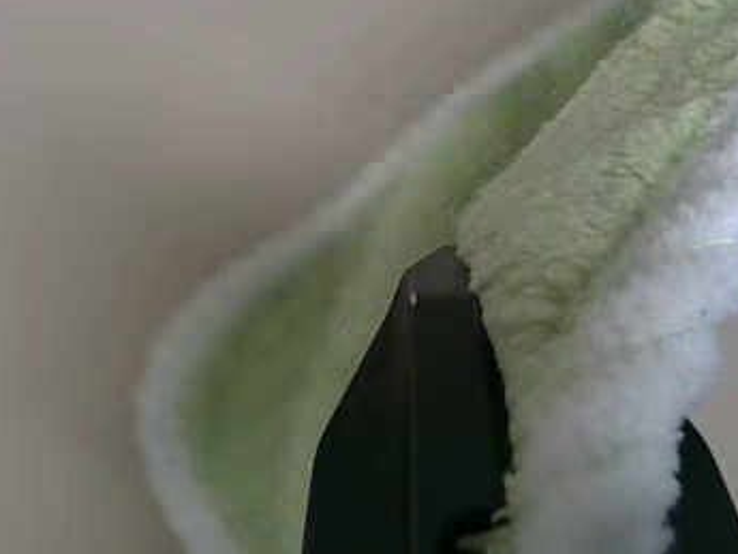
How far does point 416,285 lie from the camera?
0.075 meters

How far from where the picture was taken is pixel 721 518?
0.066 metres

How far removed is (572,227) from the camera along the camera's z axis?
74mm

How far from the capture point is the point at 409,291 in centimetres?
7.5

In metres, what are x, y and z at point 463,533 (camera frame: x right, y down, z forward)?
(0.007, 0.019, 0.064)

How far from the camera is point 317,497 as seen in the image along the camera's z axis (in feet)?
0.224

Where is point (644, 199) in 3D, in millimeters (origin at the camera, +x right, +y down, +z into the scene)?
(24, -7, 74)

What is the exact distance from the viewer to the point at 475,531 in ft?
0.209

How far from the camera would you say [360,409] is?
71mm

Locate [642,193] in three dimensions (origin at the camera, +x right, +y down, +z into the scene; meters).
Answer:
(0.024, -0.007, 0.074)

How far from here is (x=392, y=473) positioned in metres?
0.066

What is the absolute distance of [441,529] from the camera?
0.063 meters
